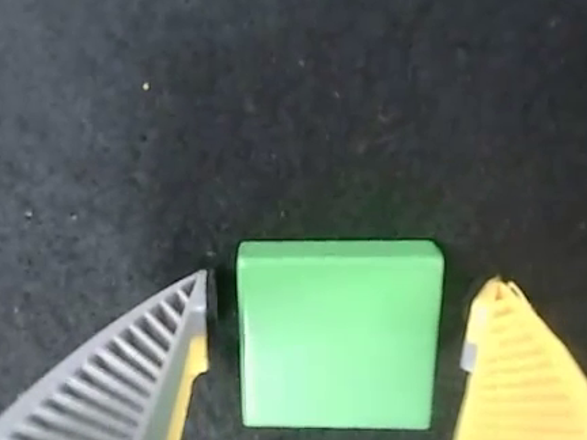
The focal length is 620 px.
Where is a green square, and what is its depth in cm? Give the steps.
Position in the image: (339, 333)
Edge pixels: (239, 335), (438, 335)
Span in pixels = 438 - 239 = 199 px
True span ~ 3.6 cm
Depth = focal length * true span / span in pixels = 620 * 3.6 / 199 = 11.2 cm
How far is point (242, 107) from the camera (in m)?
0.11
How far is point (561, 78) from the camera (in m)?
0.10
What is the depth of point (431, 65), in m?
0.10
